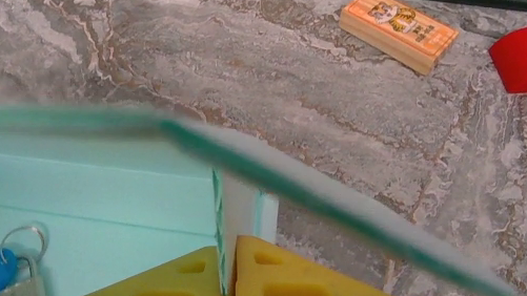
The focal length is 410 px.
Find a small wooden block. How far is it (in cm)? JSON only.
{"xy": [378, 19], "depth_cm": 23.6}
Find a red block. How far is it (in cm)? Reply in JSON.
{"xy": [525, 56], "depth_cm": 21.3}
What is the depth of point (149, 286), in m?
0.072
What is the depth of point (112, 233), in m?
0.187
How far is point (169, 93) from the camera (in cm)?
23.5
